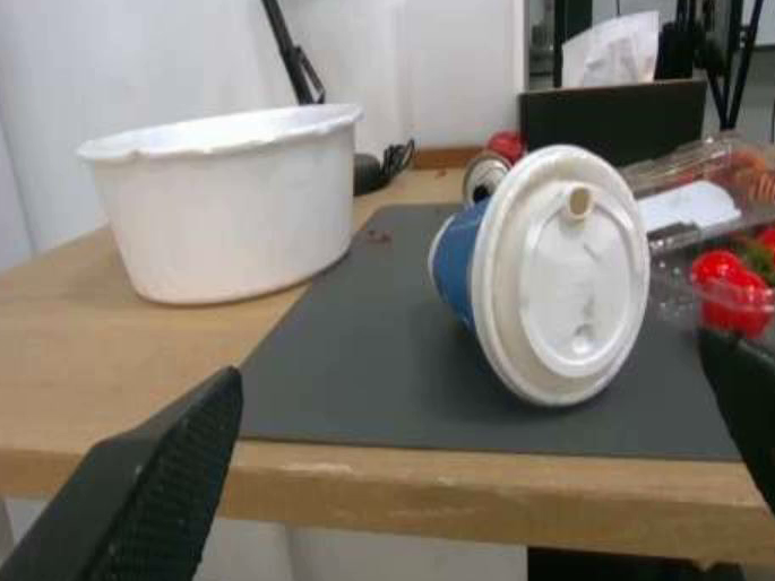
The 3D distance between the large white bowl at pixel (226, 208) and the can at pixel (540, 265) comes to 9.4 inches.
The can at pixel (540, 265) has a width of 3.4 inches.
